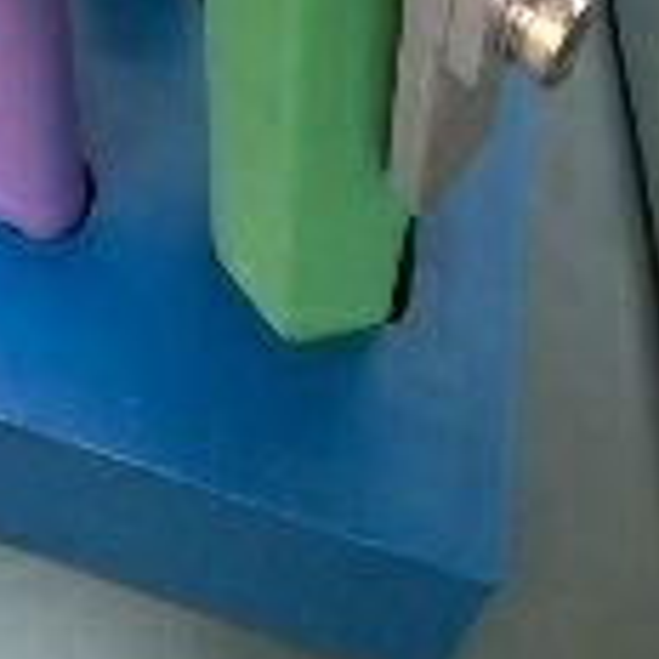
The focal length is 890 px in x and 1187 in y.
### Which one is deeper in the image, pixel x=468, y=122 or pixel x=133, y=491?
pixel x=133, y=491

### nearer the camera? pixel x=71, y=400 or pixel x=582, y=269
pixel x=71, y=400

### Estimate the distance from the camera to pixel x=218, y=269. Answer in mm.
175 millimetres

### I want to know how far pixel x=133, y=491 is from pixel x=105, y=59. Answer in mm.
74 millimetres

